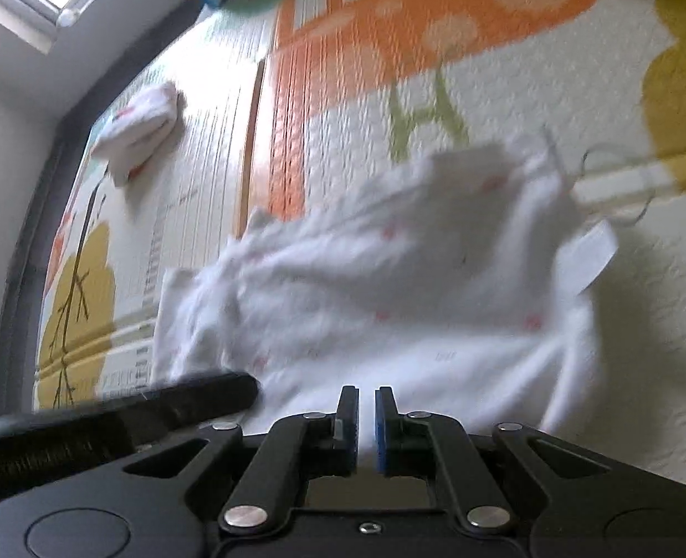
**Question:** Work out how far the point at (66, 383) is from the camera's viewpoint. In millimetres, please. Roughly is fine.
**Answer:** 436 mm

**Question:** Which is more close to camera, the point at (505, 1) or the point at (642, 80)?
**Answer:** the point at (642, 80)

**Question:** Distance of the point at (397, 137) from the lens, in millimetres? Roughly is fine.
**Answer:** 270 mm

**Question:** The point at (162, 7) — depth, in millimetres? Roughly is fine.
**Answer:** 1195 mm

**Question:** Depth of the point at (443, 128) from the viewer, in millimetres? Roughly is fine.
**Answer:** 253 mm

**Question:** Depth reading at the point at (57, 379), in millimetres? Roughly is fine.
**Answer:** 470 mm

